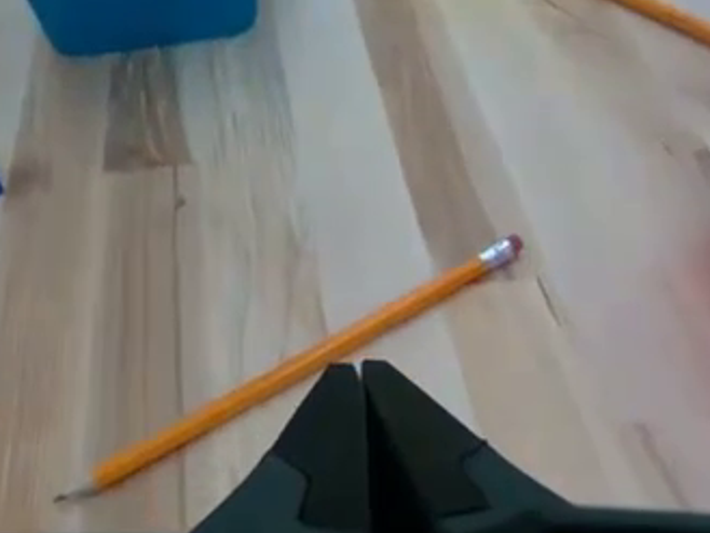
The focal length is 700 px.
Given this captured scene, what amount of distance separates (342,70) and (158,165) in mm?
105

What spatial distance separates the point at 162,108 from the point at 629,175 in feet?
0.689

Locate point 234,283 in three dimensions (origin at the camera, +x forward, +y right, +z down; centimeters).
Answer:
(26.9, -4.7, 0.7)

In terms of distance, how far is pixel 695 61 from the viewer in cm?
35.8

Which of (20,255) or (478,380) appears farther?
(20,255)

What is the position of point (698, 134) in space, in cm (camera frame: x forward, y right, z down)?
(32.6, 14.8, -5.7)

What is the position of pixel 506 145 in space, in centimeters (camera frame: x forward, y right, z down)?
(32.0, 6.5, -5.3)

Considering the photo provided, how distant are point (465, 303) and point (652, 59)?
0.584 feet

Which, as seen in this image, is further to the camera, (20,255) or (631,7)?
(631,7)

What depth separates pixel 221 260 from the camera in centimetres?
27.6

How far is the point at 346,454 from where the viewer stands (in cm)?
7.4

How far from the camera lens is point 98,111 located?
33.1 centimetres

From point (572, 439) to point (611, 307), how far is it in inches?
2.23

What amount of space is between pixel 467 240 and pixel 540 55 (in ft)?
0.419

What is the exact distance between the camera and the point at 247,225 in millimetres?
288

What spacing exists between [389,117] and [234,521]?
287mm

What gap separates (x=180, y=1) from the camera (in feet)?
1.113

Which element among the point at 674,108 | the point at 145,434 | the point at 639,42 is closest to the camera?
the point at 145,434

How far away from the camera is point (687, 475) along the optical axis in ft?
0.751

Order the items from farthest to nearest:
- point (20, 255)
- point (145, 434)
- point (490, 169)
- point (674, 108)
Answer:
point (674, 108) > point (490, 169) > point (20, 255) > point (145, 434)

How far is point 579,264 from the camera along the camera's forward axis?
11.00 inches

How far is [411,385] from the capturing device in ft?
0.318
